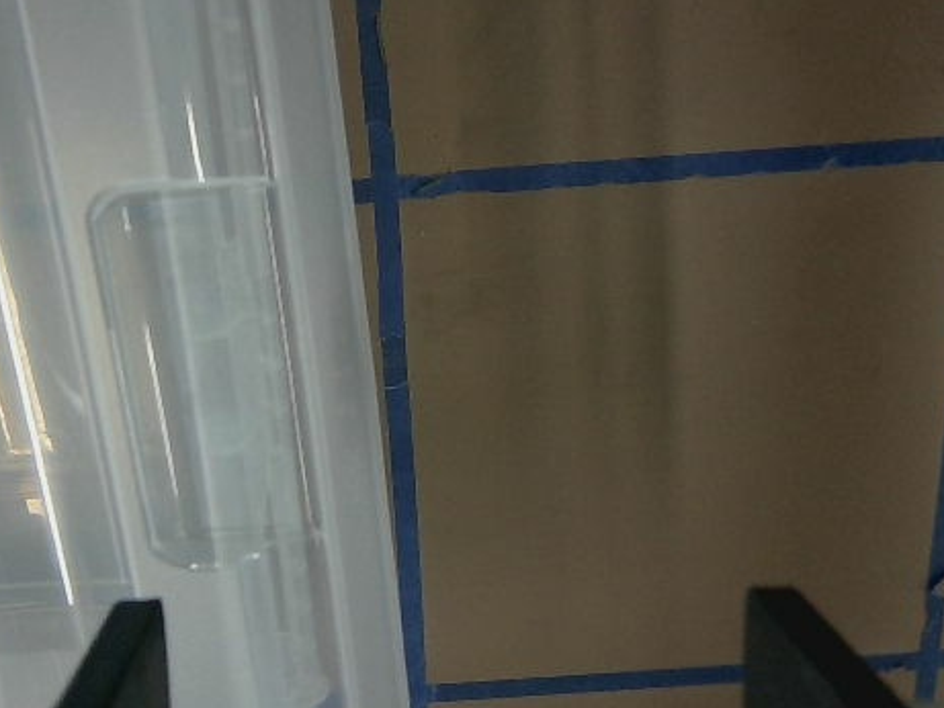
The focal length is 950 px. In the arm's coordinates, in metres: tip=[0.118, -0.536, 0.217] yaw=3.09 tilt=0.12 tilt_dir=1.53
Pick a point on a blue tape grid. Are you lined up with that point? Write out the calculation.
Blue tape grid: pixel (385, 189)
Going straight down, the gripper lands at: (408, 287)
Gap right in the picture ≈ -0.008 m
Gap up in the picture ≈ 0.041 m
Picture right, in the arm's axes = (cos(yaw), sin(yaw)) = (cos(3.09), sin(3.09)) = (-0.999, 0.052)
Picture up, in the arm's axes = (-sin(yaw), cos(yaw)) = (-0.052, -0.999)
Move = gap right × picture right + gap up × picture up = -0.008 × (-0.999, 0.052) + 0.041 × (-0.052, -0.999) = (0.006, -0.041) m
Goal = tip + move = (0.118, -0.536) + (0.006, -0.041) = (0.124, -0.577) m
Length of the move = √(0.006² + (-0.041)²) = 0.041 m
Lined up (within 0.02 m)? 0.041 ≥ 0.02, so no
